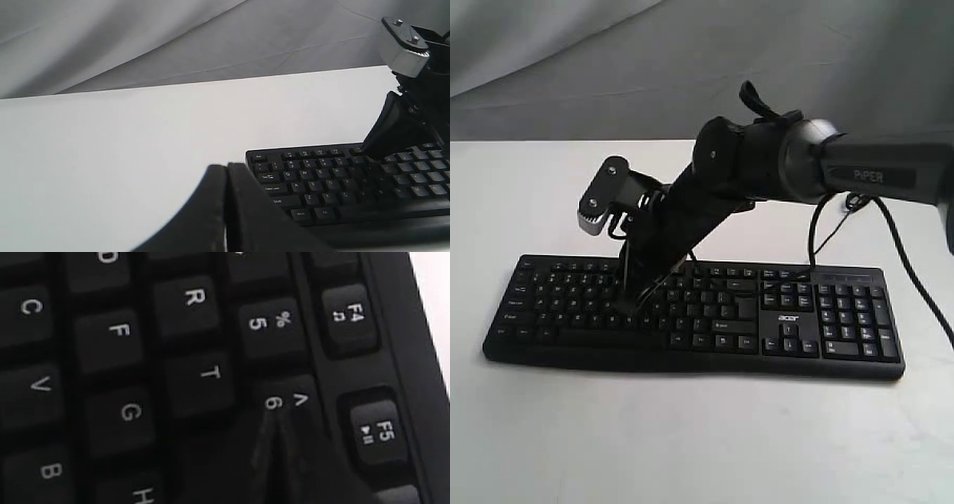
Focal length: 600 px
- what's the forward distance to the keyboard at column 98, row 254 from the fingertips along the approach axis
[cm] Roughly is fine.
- ~4 cm
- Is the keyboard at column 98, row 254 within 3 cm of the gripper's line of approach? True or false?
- false
